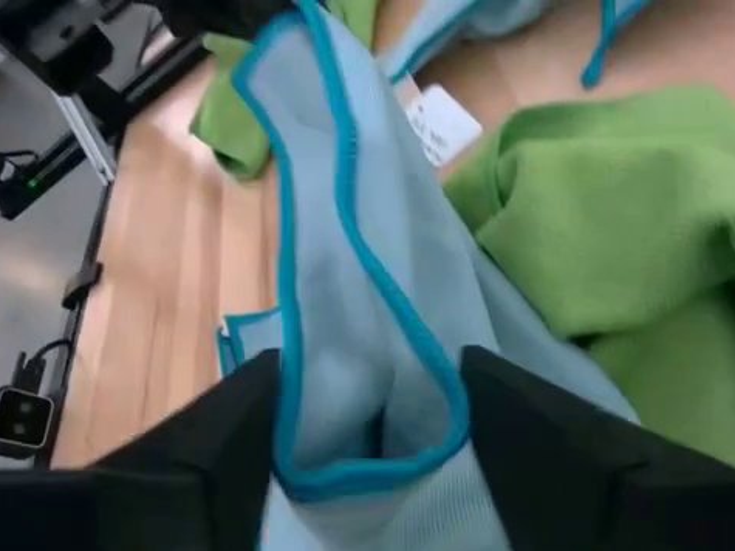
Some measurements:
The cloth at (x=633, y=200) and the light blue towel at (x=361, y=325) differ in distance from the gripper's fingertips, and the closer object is the light blue towel.
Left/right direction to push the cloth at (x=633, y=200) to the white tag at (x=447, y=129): left.
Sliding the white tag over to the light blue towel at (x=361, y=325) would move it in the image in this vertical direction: down.
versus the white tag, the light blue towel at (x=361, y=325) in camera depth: closer
